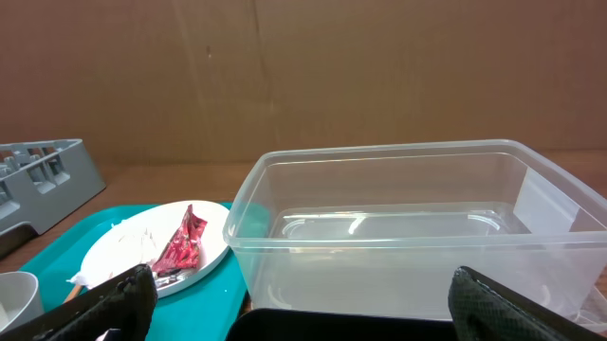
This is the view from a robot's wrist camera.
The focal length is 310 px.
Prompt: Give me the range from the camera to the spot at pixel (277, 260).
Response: about 10.0in

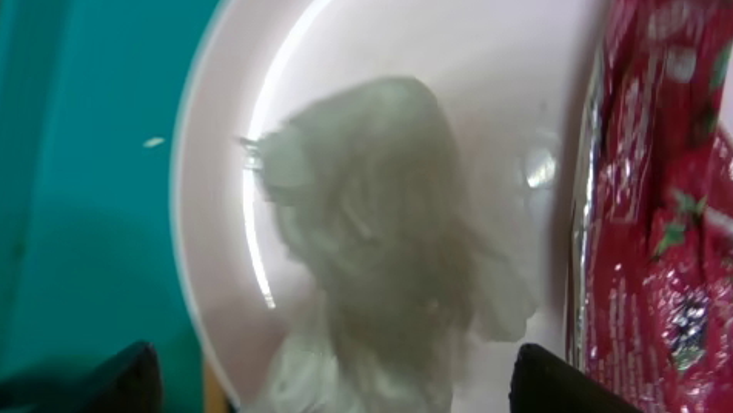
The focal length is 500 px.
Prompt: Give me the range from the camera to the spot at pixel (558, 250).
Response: about 5.2in

